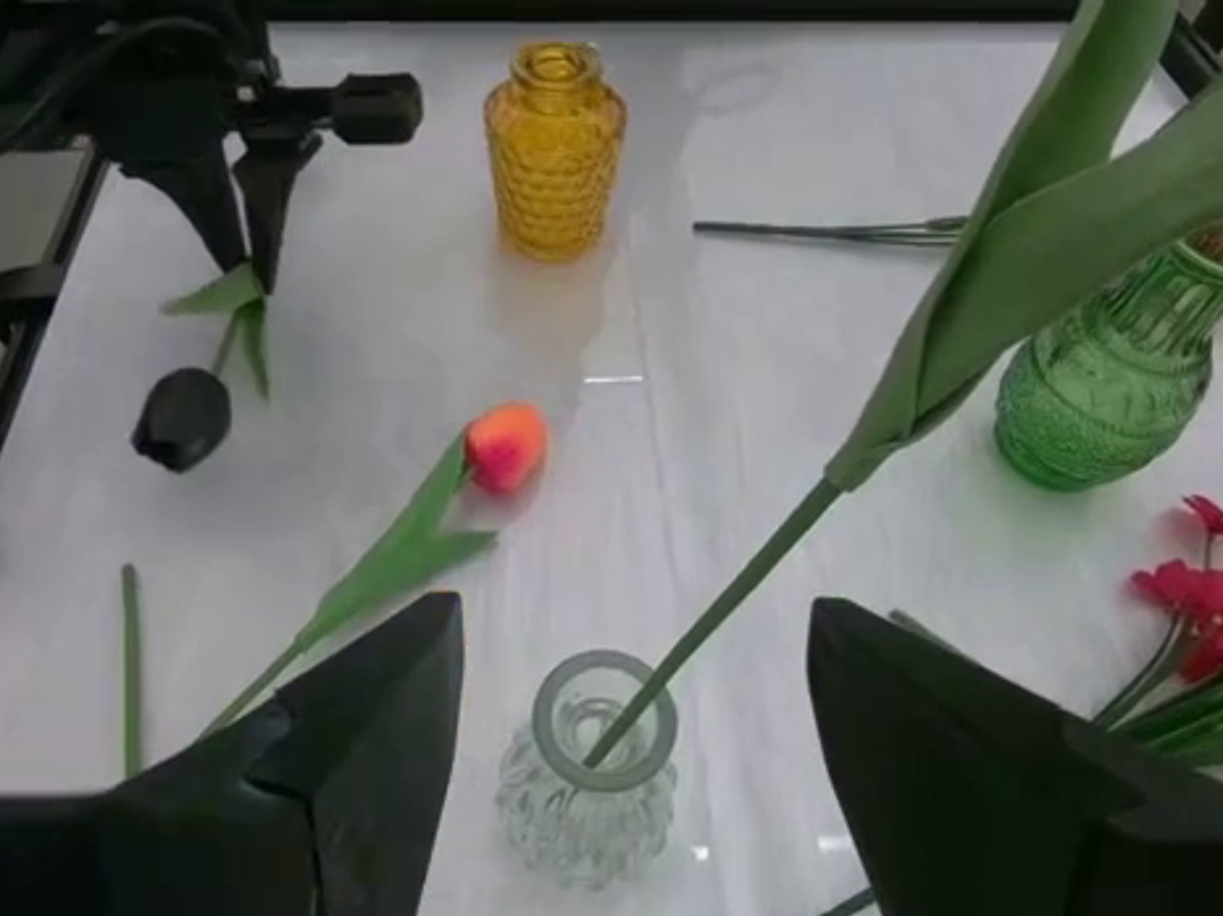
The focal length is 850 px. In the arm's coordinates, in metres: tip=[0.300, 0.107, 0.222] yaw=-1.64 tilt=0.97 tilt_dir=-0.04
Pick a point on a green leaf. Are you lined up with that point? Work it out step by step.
Green leaf: pixel (232, 290)
Where the gripper would land if lowered vertically: (619, 902)
Error right in the image ≈ -0.174 m
Error up in the image ≈ 0.255 m
Image right, in the arm's axes = (cos(yaw), sin(yaw)) = (cos(-1.64), sin(-1.64)) = (-0.069, -0.998)
Image up, in the arm's axes = (-sin(yaw), cos(yaw)) = (0.998, -0.069)
Move = error right × image right + error up × image up = -0.174 × (-0.069, -0.998) + 0.255 × (0.998, -0.069) = (0.266, 0.156) m
New position = tip + move = (0.300, 0.107) + (0.266, 0.156) = (0.566, 0.263) m
Distance to move = √(0.266² + 0.156²) = 0.308 m
Lined up (within 0.02 m)? 0.308 ≥ 0.02, so no
